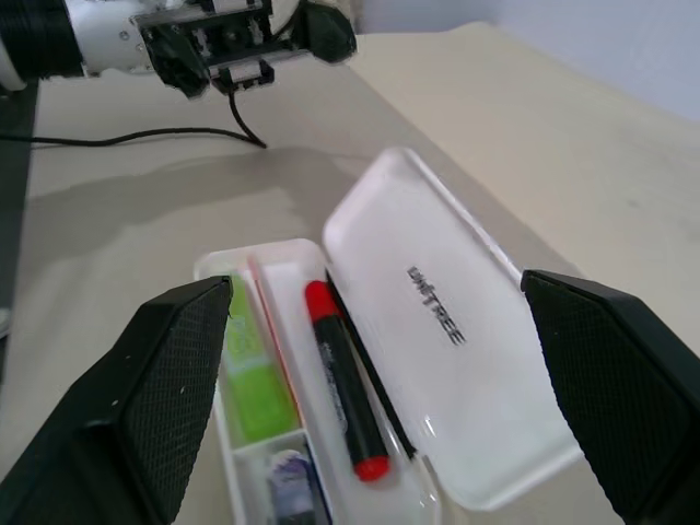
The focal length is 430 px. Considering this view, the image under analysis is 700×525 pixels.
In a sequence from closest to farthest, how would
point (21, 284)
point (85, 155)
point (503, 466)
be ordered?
point (503, 466)
point (21, 284)
point (85, 155)

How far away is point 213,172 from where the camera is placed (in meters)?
0.40

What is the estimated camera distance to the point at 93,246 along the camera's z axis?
0.32 metres

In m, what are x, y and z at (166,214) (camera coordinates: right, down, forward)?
(-0.145, -0.039, 0.353)

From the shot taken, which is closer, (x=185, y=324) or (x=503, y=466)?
(x=185, y=324)

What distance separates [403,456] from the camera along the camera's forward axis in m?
0.23

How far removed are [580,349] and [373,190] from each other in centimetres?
22.0

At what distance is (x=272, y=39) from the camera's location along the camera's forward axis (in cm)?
27.0

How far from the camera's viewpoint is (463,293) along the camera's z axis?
23.2cm

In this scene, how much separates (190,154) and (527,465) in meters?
0.37

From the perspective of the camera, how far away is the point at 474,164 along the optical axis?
0.47m

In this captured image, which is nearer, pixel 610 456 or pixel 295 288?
pixel 610 456

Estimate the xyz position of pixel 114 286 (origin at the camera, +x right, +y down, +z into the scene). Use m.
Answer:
(-0.159, 0.016, 0.297)

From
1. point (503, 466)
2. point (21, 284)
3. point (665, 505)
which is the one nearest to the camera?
point (665, 505)

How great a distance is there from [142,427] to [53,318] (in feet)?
0.87

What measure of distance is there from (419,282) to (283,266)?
0.370ft

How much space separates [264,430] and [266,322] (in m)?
0.07

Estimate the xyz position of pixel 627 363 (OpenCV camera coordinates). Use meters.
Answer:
(0.044, 0.016, 0.066)

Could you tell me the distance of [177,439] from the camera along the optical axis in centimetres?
7.0

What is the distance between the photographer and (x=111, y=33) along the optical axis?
0.28 m

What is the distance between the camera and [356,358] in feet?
0.88

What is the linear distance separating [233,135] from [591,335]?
421mm

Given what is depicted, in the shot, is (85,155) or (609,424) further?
(85,155)
